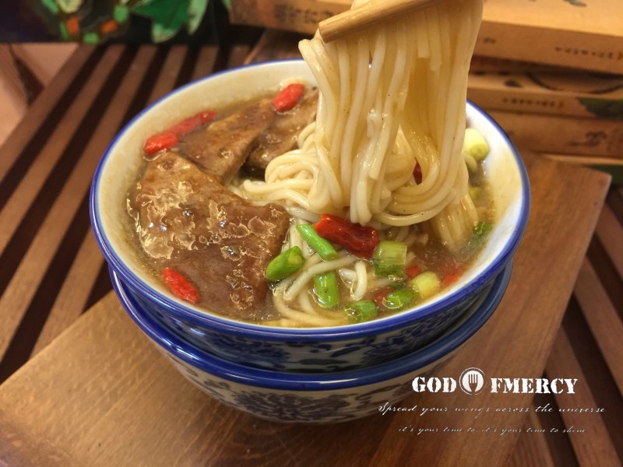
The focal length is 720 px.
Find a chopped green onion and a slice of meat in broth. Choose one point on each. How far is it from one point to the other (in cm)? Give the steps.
Chopped green onion: at (317, 242), depth ≈ 26.3 cm
Slice of meat in broth: at (208, 235), depth ≈ 27.3 cm
Gap across the image ≈ 4.1 cm
Depth gap = 27.3 − 26.3 = 1.0 cm
Total distance = √(gap across the image² + depth gap²) = √(4.1² + 1.0²) = 4.2 cm
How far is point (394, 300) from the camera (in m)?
0.252
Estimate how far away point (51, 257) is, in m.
0.358
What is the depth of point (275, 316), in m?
0.254
